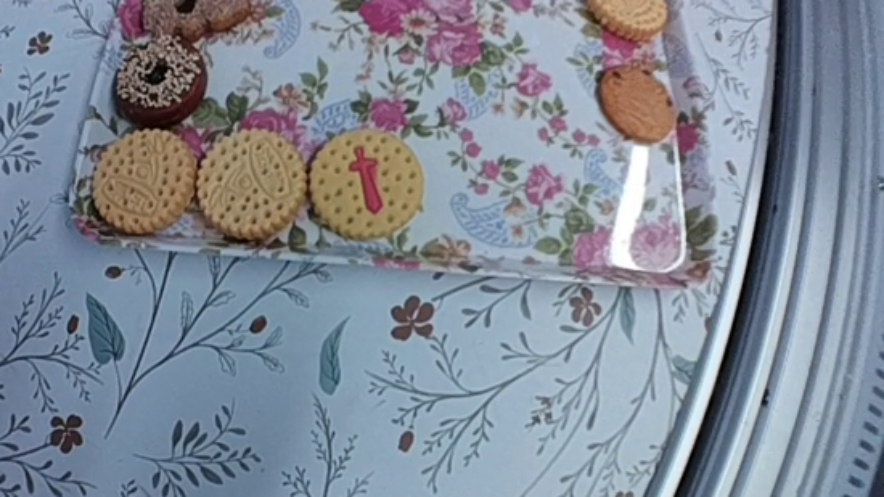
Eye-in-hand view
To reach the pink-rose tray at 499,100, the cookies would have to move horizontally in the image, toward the right.
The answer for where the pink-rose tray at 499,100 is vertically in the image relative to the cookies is up.
